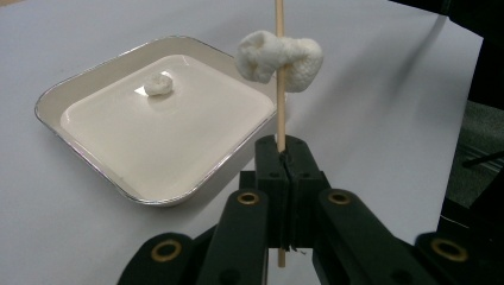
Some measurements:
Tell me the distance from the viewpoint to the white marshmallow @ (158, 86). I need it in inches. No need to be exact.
8 inches
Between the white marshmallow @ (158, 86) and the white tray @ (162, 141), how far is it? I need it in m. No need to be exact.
0.05 meters
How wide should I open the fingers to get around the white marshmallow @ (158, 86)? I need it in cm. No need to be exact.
2 centimeters
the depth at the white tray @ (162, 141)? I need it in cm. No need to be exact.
19 centimeters
